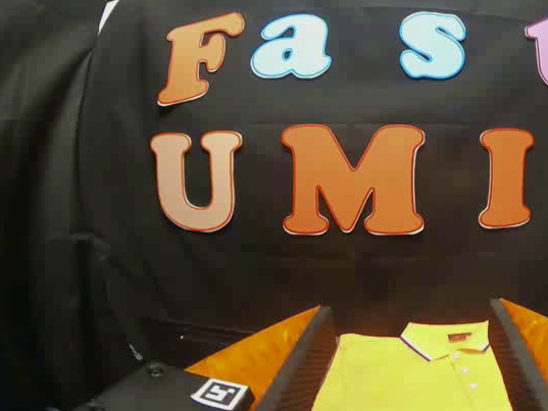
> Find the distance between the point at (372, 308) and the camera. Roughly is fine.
The depth is 893 millimetres.
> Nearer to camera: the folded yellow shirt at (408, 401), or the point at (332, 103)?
The folded yellow shirt at (408, 401) is in front.
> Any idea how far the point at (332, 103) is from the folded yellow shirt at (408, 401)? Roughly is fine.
They're about 819 millimetres apart.
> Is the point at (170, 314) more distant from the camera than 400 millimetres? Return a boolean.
true
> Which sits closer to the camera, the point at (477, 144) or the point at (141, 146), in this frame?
The point at (477, 144) is closer.
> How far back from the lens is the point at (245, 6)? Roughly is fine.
Roughly 955 millimetres.
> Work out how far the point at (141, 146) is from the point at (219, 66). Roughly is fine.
My estimate is 376 millimetres.
